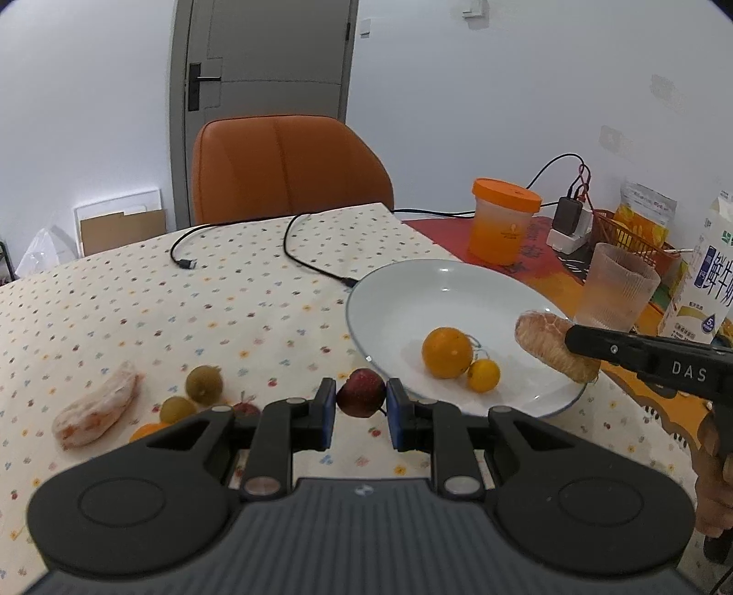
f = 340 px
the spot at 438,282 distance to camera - 33.9 cm
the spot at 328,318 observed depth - 31.1 cm
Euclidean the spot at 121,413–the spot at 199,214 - 36.4 cm
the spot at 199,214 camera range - 46.9 cm
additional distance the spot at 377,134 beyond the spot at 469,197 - 35.7 cm
